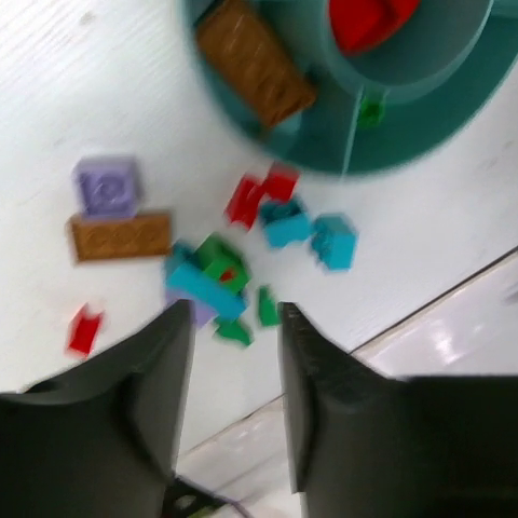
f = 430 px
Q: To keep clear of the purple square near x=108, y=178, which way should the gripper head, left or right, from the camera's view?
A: right
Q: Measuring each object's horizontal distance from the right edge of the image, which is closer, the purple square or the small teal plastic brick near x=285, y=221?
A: the small teal plastic brick
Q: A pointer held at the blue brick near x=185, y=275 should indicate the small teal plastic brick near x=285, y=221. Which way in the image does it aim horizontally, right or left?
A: right
